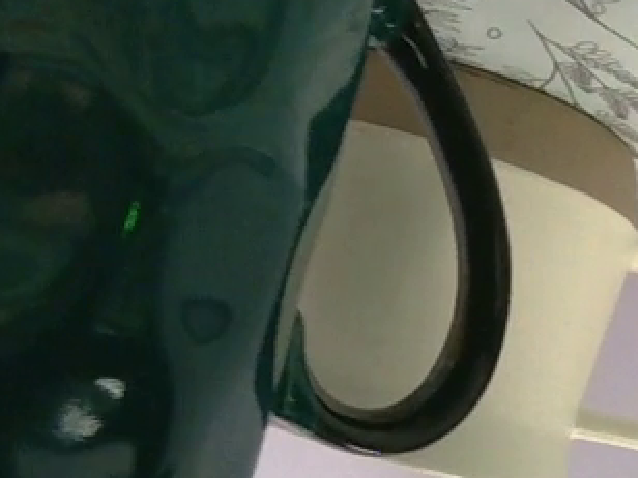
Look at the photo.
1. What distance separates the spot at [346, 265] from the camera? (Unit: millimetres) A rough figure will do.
183 mm
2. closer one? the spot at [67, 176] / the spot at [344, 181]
the spot at [67, 176]
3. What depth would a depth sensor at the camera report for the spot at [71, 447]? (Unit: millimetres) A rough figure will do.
83 mm
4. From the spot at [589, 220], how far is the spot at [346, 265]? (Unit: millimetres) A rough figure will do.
52 mm
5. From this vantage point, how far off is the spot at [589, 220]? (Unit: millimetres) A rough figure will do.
185 mm
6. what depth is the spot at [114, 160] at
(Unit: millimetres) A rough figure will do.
82 mm
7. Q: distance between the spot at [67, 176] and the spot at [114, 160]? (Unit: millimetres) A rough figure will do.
4 mm
